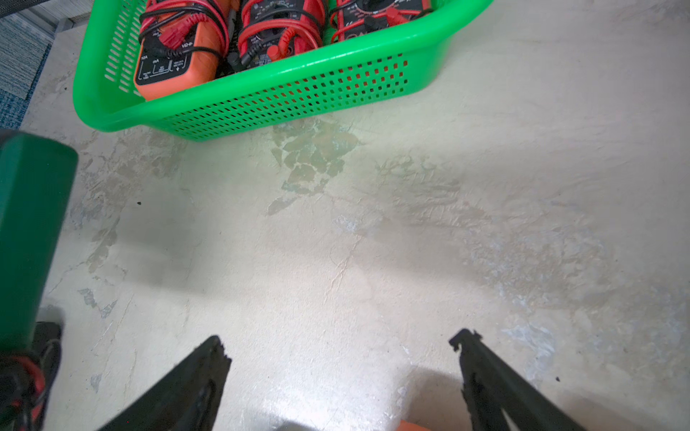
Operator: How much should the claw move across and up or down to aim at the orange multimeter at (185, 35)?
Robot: 153 millimeters left and 129 millimeters up
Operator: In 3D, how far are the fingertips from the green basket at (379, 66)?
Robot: approx. 186 millimeters
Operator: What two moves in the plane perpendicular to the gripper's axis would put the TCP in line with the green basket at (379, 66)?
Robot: 29 millimeters right and 100 millimeters up
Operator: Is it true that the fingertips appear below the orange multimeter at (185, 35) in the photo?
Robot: yes
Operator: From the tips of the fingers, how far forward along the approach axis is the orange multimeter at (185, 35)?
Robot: approx. 219 millimeters
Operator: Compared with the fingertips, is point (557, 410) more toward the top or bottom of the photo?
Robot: bottom
